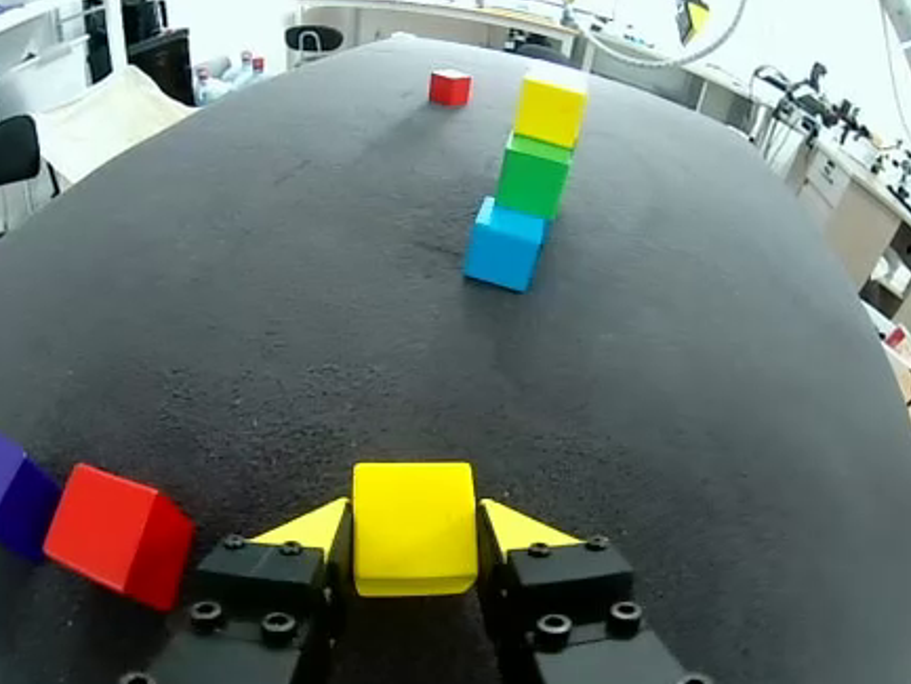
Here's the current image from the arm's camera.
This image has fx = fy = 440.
Input: If I tell you to grab whichever is farther left in the image, which do you take, the green cube near [535, 169] or the red cube near [120, 533]?
a. the red cube
b. the green cube
Output: a.
Input: To focus on the red cube near [120, 533] instead of the yellow cube near [550, 116], should a photographer set the lens nearer or farther?
a. nearer
b. farther
Output: a.
Input: Would pushing the blue cube near [508, 238] away from the red cube near [120, 533] send it rightward in this image?
a. yes
b. no
Output: a.
